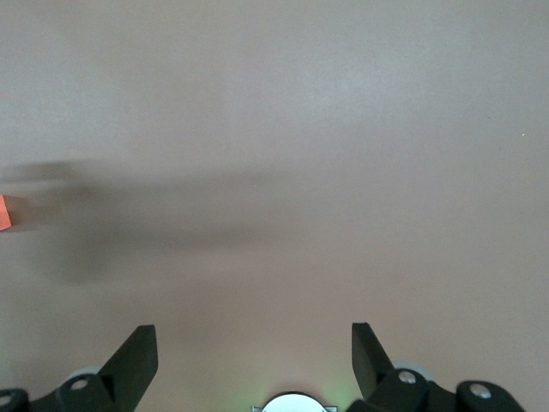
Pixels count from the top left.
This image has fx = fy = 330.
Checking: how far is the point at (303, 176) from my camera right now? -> About 59.3 cm
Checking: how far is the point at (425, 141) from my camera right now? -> About 56.7 cm
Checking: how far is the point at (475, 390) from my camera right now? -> About 9.5 cm
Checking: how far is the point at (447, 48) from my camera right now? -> About 52.9 cm
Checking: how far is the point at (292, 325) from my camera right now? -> About 66.9 cm
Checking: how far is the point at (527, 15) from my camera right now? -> About 51.3 cm
